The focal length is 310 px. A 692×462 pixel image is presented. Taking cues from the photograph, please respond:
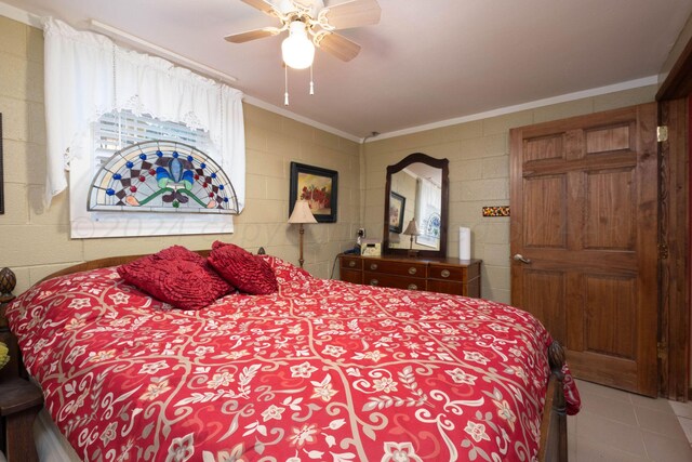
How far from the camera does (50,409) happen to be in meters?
1.02

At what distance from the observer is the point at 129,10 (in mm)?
1663

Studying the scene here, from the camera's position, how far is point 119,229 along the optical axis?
198cm

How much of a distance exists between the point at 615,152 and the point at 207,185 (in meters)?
3.18

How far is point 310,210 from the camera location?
10.5 ft

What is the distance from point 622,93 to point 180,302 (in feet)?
11.6

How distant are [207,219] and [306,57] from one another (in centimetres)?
147

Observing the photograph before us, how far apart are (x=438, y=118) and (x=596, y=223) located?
1.75 meters

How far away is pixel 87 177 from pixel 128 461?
1.73m

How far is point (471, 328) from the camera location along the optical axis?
126cm

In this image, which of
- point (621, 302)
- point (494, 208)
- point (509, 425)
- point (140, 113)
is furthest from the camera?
point (494, 208)

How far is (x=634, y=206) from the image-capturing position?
7.70 ft

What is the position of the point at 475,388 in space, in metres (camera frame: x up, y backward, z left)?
(-0.41, -0.81, -0.34)

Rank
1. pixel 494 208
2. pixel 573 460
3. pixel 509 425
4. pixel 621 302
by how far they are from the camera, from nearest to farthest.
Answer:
pixel 509 425 < pixel 573 460 < pixel 621 302 < pixel 494 208

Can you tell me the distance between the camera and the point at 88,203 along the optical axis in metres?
1.84

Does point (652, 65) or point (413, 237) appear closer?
point (652, 65)

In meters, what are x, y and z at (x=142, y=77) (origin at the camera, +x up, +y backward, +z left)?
(1.01, -2.03, 1.34)

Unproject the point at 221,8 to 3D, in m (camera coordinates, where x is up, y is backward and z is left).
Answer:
(1.18, -1.65, 0.66)

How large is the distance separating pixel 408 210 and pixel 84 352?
3.05 meters

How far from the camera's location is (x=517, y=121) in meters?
2.97

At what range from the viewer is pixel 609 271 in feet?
7.95

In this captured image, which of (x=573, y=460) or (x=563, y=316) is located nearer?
(x=573, y=460)
